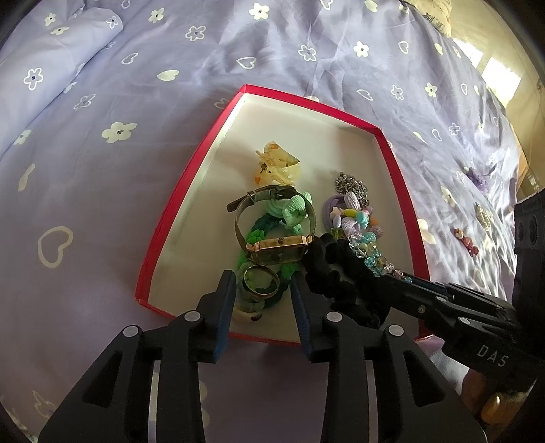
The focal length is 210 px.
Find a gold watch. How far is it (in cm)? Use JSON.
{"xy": [284, 249], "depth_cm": 12.5}
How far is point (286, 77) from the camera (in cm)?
31.0
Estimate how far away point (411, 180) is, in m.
0.247
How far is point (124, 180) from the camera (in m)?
0.154
